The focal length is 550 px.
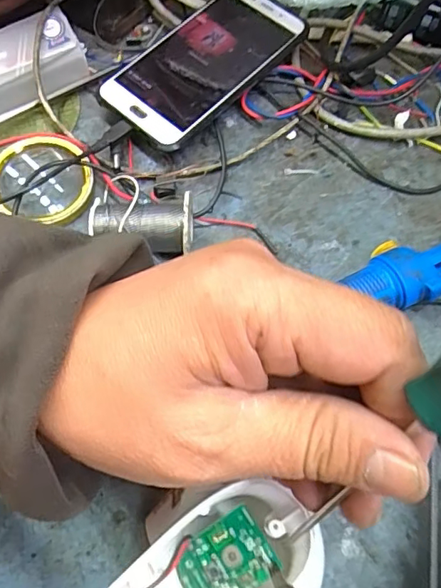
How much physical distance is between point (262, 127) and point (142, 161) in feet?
0.302

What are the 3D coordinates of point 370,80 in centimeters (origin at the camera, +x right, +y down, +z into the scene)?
(11.2, -16.0, 40.8)

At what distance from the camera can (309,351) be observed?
0.150m

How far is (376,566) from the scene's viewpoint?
0.288 metres

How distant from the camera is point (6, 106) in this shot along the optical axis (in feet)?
1.221

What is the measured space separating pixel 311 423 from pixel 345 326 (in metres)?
0.031

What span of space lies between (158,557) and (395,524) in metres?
0.138

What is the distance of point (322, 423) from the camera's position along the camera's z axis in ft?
0.526

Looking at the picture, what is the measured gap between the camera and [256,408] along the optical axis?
0.523ft

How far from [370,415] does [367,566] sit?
16.3cm

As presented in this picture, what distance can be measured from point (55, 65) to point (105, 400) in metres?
0.304

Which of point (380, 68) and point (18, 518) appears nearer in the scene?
point (18, 518)

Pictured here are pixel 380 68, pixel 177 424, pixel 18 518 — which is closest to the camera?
pixel 177 424

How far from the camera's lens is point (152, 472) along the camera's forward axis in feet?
0.519

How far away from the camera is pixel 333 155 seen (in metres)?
0.386

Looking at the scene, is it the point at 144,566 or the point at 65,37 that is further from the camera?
the point at 65,37

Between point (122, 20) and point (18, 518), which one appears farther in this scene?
point (122, 20)

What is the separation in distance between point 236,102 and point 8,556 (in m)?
0.316

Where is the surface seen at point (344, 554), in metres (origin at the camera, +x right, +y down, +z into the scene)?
(0.061, 0.129, 0.290)

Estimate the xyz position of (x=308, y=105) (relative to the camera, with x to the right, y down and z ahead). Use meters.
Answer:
(0.063, -0.135, 0.387)

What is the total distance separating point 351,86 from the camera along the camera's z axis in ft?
1.335

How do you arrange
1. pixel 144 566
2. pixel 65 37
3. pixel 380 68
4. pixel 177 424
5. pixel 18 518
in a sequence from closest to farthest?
1. pixel 177 424
2. pixel 144 566
3. pixel 18 518
4. pixel 65 37
5. pixel 380 68

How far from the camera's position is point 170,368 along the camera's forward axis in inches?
5.92
